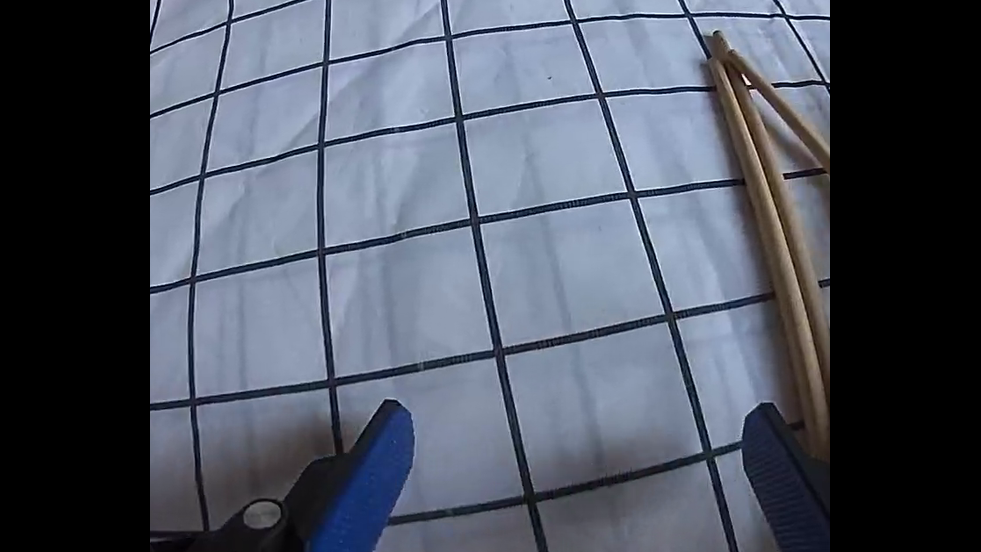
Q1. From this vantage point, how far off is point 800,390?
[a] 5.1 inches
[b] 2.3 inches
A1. [a]

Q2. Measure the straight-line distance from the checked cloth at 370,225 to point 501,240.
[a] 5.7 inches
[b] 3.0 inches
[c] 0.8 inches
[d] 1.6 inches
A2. [d]

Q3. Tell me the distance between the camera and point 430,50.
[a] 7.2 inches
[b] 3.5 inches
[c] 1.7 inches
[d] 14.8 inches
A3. [a]

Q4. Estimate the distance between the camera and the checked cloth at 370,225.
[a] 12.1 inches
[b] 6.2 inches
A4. [b]

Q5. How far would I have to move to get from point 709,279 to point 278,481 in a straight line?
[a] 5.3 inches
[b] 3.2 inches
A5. [a]

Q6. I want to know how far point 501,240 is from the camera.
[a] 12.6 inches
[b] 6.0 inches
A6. [b]

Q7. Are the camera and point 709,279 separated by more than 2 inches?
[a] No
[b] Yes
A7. [b]

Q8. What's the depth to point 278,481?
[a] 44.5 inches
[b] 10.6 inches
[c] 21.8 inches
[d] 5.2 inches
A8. [d]

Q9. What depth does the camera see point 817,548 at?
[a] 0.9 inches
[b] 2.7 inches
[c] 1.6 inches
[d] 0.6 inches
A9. [b]

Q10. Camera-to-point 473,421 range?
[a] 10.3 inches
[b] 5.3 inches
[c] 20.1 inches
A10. [b]

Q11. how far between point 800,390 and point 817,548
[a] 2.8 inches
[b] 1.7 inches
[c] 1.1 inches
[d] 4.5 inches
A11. [a]

